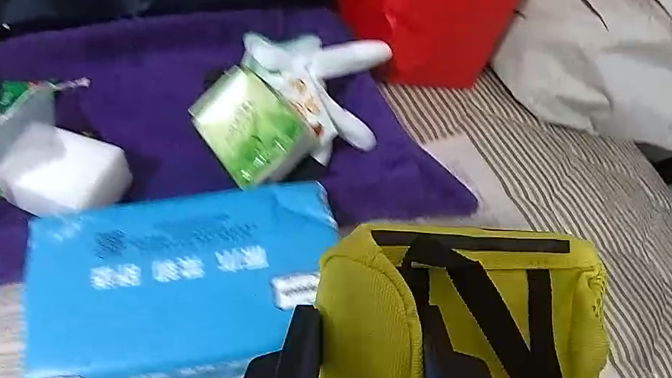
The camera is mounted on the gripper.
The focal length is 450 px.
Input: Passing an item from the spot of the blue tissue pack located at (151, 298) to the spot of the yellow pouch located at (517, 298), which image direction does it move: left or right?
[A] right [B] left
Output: [A]
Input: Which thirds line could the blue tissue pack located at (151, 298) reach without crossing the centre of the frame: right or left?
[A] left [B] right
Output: [A]
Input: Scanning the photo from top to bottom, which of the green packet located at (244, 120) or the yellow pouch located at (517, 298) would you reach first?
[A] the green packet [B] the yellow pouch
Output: [A]
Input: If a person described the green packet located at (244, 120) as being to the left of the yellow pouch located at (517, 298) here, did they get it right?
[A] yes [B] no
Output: [A]
